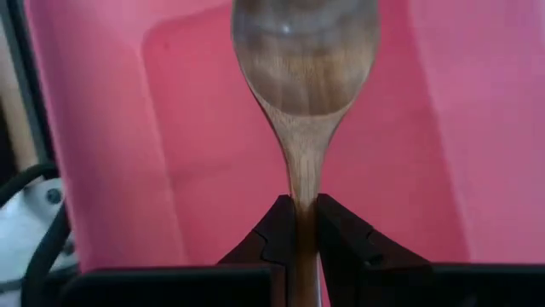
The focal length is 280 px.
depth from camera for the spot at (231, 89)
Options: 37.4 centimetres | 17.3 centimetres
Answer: 17.3 centimetres
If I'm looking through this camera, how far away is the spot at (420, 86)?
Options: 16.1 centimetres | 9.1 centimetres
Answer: 16.1 centimetres
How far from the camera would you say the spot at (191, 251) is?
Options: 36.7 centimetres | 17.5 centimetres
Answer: 17.5 centimetres
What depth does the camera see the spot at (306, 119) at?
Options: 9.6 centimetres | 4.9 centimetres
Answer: 9.6 centimetres
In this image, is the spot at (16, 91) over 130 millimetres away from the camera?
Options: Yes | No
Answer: Yes
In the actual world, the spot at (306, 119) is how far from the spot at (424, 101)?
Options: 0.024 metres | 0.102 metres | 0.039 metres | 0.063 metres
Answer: 0.102 metres
